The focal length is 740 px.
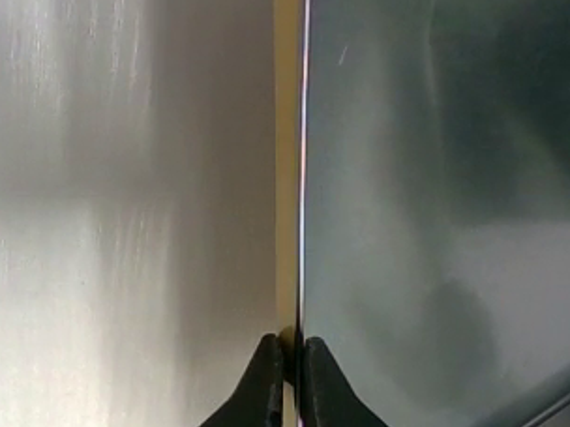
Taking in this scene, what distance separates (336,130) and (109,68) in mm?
47

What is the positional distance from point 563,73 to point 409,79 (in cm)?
5.5

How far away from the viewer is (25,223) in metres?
0.150

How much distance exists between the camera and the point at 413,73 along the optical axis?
0.165 m

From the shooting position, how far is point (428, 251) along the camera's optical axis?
0.627ft

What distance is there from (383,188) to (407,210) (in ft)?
0.041

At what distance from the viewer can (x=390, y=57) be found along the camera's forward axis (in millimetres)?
159

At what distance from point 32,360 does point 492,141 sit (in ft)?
0.408

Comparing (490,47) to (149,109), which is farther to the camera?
(490,47)

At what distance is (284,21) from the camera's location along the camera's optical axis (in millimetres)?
124

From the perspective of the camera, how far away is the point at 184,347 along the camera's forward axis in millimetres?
191

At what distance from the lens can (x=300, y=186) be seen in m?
0.133

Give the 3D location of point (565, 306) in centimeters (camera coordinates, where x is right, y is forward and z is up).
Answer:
(9.4, 24.2, -3.1)

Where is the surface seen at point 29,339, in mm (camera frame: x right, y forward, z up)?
(-57, 164, -28)

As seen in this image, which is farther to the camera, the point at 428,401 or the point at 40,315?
the point at 428,401

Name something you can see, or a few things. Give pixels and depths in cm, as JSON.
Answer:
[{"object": "silver lid", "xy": [552, 124], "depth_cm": 20.0}]

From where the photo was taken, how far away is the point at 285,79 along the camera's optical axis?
0.415ft

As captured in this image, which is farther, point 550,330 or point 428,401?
point 550,330
